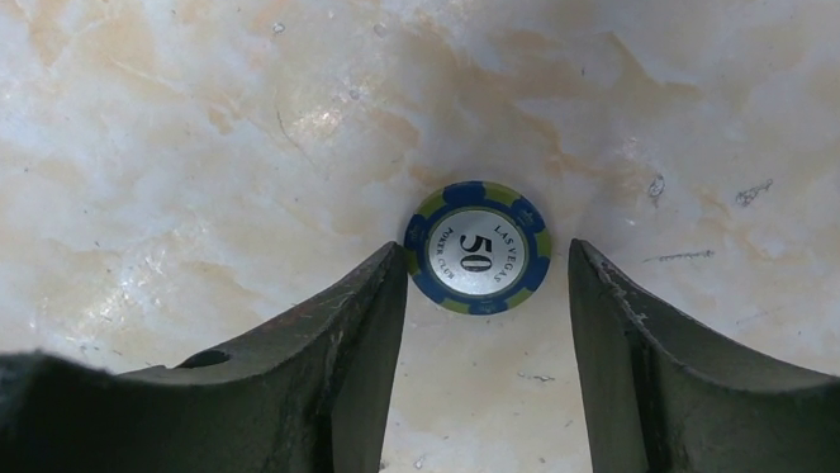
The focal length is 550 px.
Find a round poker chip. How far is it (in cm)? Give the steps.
Position in the image: (477, 236)
Edge pixels: (477, 181), (477, 313)
Size in pixels = 313 − 181 = 132 px
Real size ≈ 3.7 cm
Depth = focal length × real size ÷ size in pixels = 550 × 3.7 ÷ 132 = 15.4 cm
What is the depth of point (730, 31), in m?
0.129
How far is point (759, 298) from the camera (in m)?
0.155
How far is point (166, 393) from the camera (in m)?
0.041
